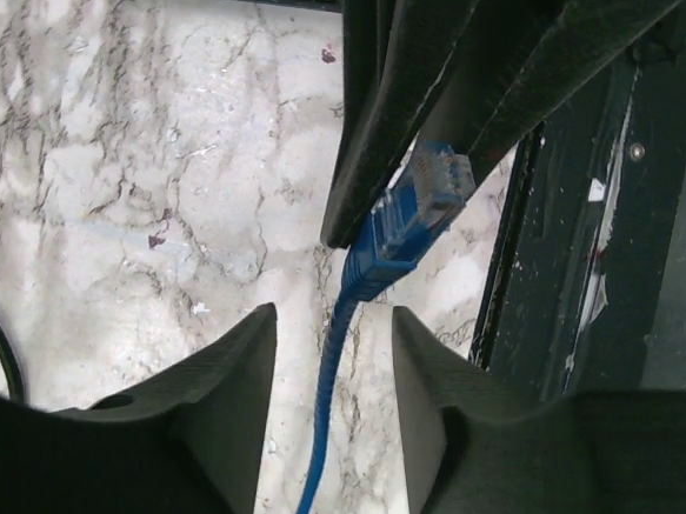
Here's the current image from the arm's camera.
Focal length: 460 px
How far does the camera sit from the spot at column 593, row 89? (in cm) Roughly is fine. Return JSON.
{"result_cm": 32}
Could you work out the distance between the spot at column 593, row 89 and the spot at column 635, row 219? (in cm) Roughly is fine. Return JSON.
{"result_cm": 10}
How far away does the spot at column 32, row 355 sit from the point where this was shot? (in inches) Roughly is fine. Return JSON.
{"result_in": 10}
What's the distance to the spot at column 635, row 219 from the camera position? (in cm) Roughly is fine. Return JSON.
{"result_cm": 33}
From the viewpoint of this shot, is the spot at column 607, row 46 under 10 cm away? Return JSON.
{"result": true}
